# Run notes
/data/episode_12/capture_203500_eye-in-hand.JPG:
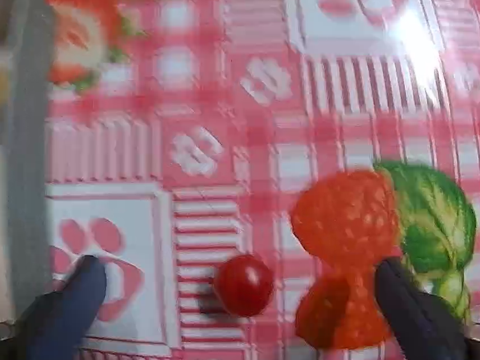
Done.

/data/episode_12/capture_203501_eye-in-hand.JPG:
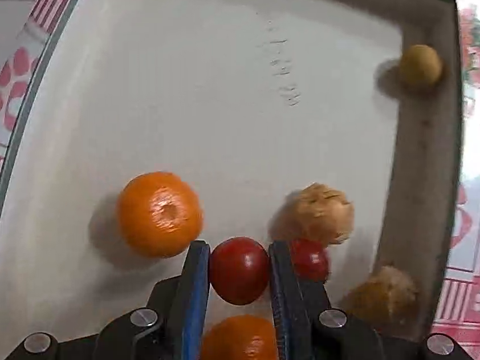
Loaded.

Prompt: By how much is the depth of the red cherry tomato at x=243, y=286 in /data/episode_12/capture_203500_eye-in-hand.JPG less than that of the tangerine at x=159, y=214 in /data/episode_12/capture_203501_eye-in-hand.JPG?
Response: 1.0 inches

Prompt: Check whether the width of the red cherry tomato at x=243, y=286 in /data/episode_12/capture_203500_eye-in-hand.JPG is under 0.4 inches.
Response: No

